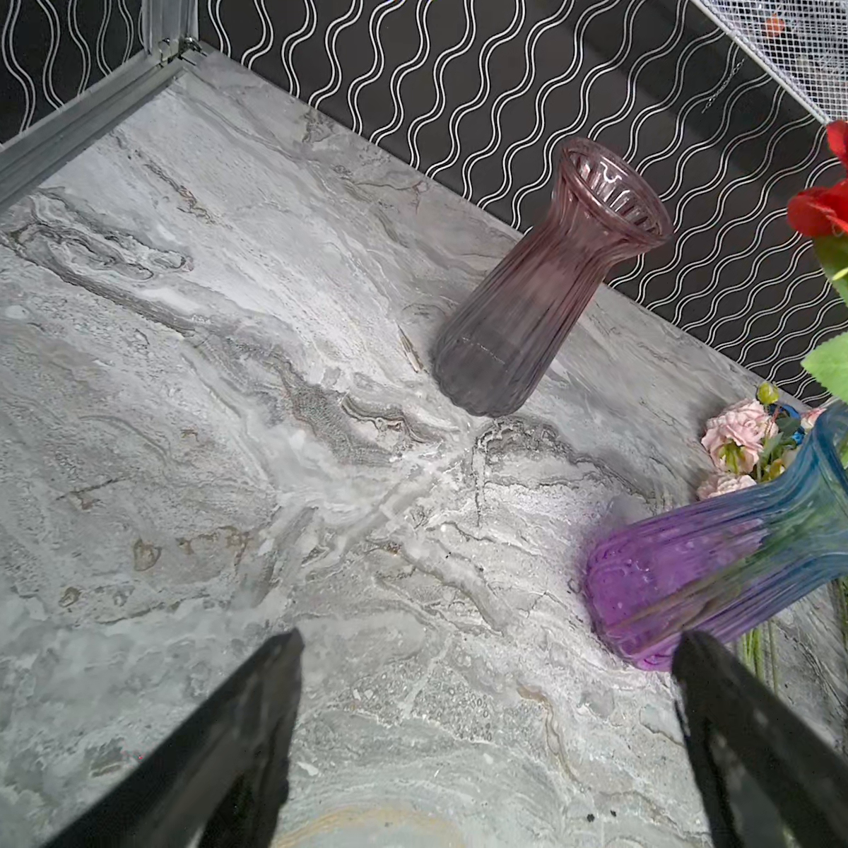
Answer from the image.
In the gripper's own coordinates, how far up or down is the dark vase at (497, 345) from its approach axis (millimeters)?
down 50 millimeters
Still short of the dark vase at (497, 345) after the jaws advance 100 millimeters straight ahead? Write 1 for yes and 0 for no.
1
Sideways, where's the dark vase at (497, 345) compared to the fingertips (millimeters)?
right 2 millimeters
